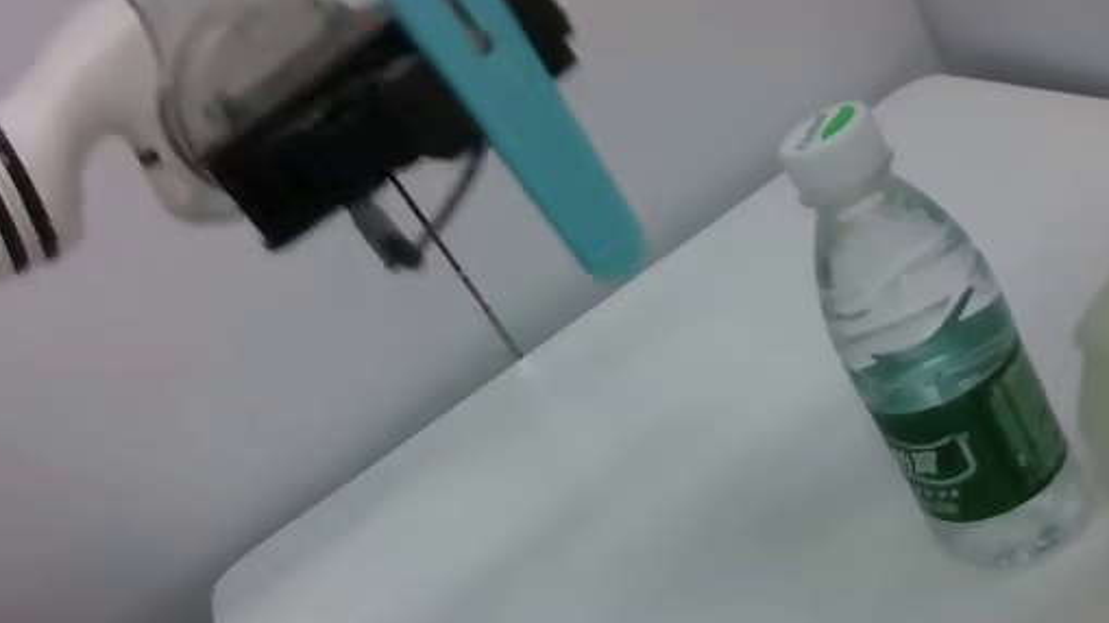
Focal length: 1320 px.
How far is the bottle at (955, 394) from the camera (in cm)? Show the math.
Actual span ≈ 17.6 cm
Edges: (817, 117), (1037, 557)
Apparent span = √((1037 - 817)² + (557 - 117)²) = 492 px
Distance from the camera = focal length × actual span / apparent span = 1320 × 17.6 / 492 = 47.2 cm
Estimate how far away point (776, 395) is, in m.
0.673
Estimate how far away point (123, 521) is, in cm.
84.7
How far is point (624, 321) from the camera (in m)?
0.846
